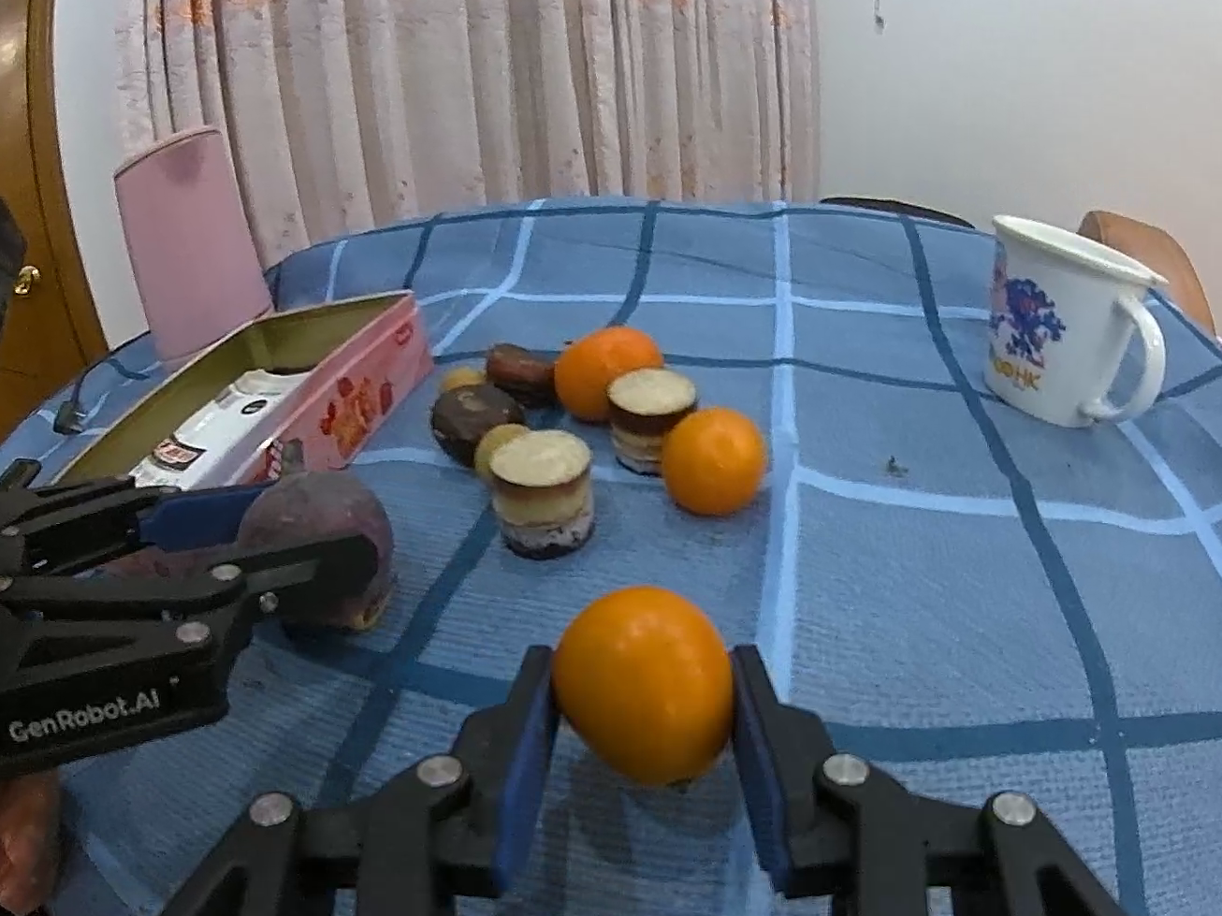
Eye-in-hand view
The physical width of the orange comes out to 0.03 m.
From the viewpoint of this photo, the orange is 0.10 m away.
